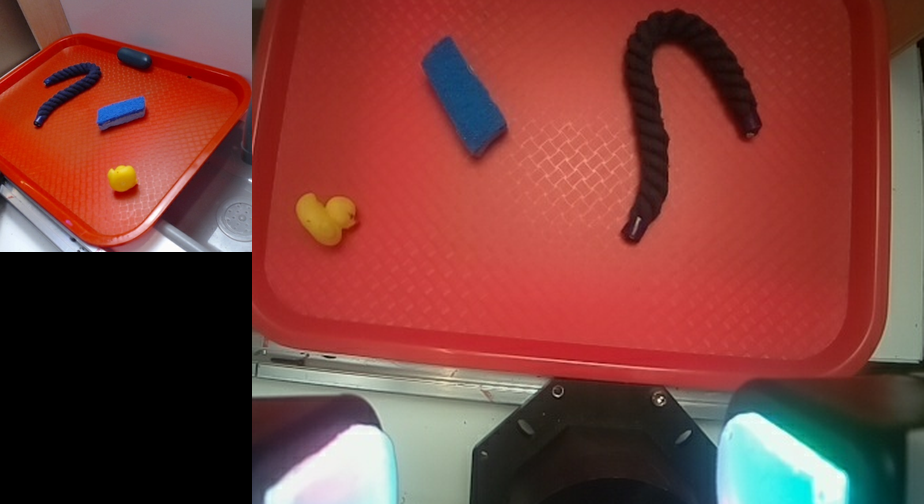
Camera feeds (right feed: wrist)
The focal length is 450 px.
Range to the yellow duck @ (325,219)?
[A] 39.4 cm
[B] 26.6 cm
B
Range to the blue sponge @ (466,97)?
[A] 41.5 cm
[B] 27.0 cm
B
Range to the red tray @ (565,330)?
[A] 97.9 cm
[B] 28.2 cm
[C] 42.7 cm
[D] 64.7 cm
B
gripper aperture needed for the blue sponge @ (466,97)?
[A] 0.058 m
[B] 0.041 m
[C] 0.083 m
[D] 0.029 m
D
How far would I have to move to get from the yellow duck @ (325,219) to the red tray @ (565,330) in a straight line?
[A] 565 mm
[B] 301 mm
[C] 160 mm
C
